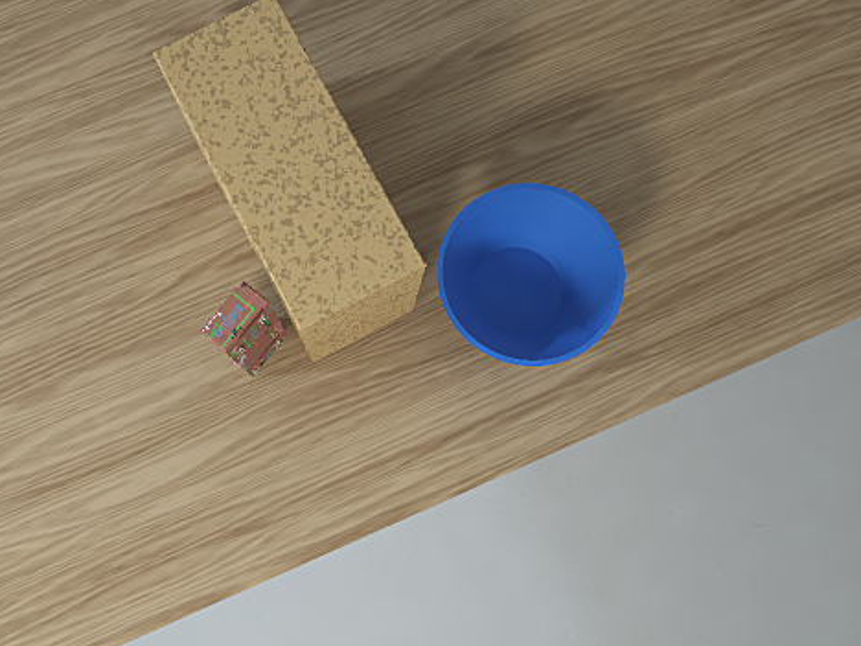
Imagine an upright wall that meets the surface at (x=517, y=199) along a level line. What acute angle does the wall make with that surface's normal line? 64 deg.
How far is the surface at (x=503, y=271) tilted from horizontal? 0 deg.
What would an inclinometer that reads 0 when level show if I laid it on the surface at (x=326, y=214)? 0 deg.
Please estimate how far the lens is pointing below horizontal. 78 deg.
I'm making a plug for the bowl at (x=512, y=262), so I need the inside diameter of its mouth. 4 in.
